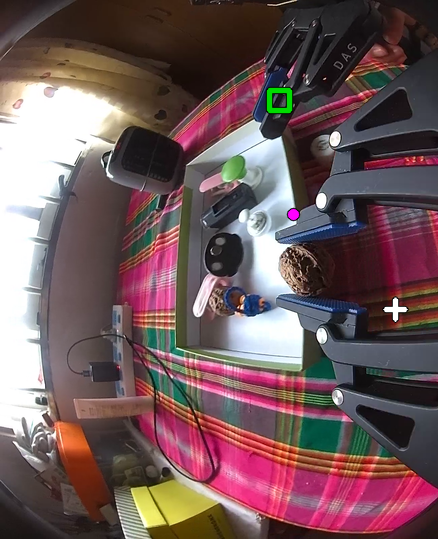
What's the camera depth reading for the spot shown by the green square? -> 11.1 cm
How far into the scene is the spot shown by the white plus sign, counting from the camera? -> 10.9 cm
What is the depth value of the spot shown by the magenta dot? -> 17.8 cm
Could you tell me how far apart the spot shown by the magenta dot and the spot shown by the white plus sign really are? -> 12.0 cm
